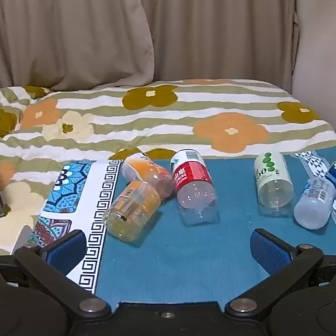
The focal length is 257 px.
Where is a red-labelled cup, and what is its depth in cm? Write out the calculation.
Location: (195, 186)
Endpoints: (175, 190), (212, 182)
Apparent span = sqrt((212 - 175)^2 + (190 - 182)^2) = 38 px
Physical span: about 5.8 cm
Depth = focal length * physical span / apparent span = 257 * 5.8 / 38 = 39.2 cm
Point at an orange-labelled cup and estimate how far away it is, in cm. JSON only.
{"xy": [133, 210], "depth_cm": 35.5}
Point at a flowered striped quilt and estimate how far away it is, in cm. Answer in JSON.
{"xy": [139, 114], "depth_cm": 108.5}
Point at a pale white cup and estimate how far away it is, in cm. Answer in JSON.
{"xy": [314, 202], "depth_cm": 34.1}
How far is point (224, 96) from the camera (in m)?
1.178
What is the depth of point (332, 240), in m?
0.346
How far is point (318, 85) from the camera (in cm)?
115.7
